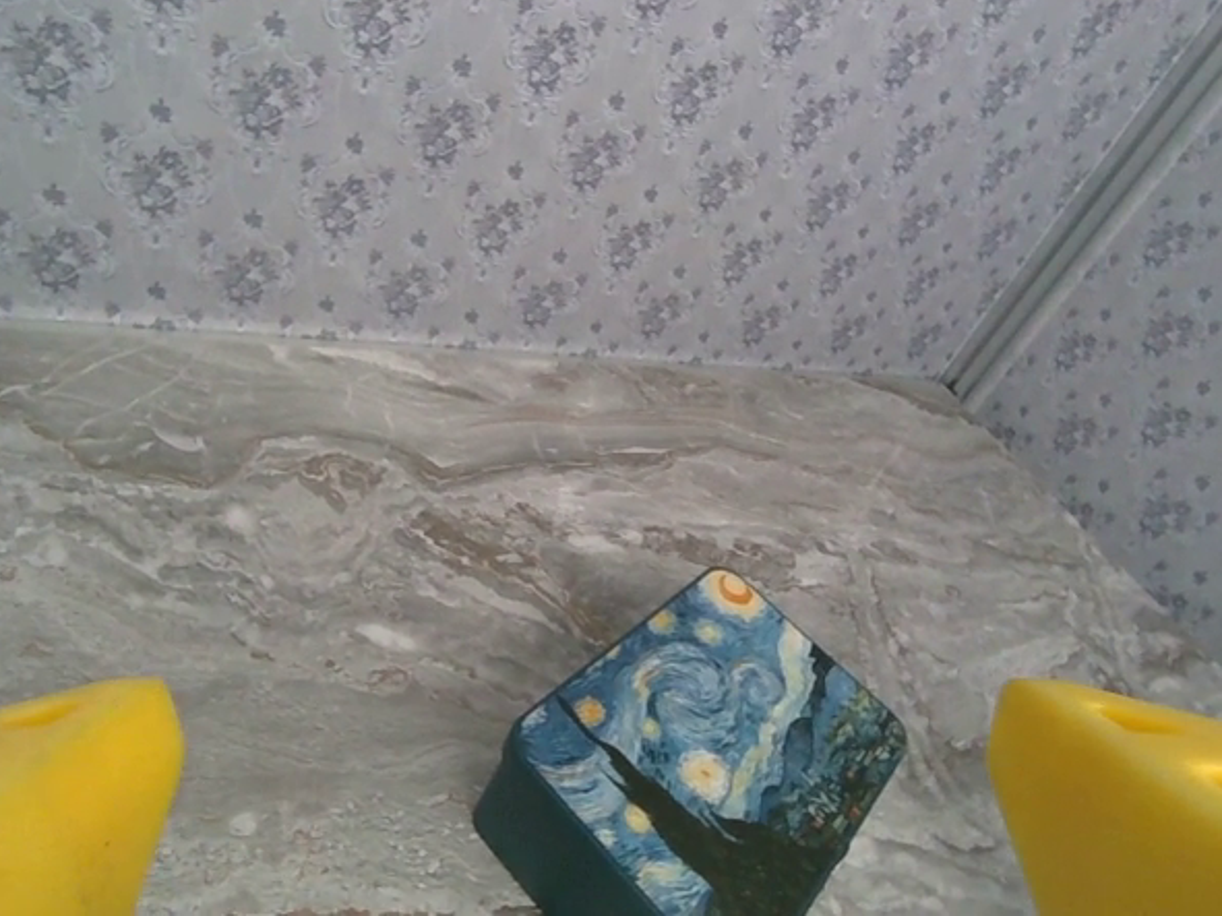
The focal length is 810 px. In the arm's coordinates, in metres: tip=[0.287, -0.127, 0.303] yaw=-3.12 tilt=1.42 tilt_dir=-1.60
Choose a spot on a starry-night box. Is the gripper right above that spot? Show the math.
Starry-night box: at (699, 776)
Going straight down, the gripper lands: below the image
Offset right in the image ≈ 0.134 m
Offset up in the image ≈ 0.137 m
Image right, in the arm's axes = (cos(yaw), sin(yaw)) = (cos(-3.12), sin(-3.12)) = (-1.000, -0.022)
Image up, in the arm's axes = (-sin(yaw), cos(yaw)) = (0.022, -1.000)
Move = offset right * image right + offset up * image up = 0.134 * (-1.000, -0.022) + 0.137 * (0.022, -1.000) = (-0.131, -0.140) m
Goal = tip + move = (0.287, -0.127) + (-0.131, -0.140) = (0.156, -0.267) m
Length of the move = sqrt((-0.131)^2 + (-0.140)^2) = 0.192 m
Lined up (within 0.02 m)? 0.192 >= 0.02, so no
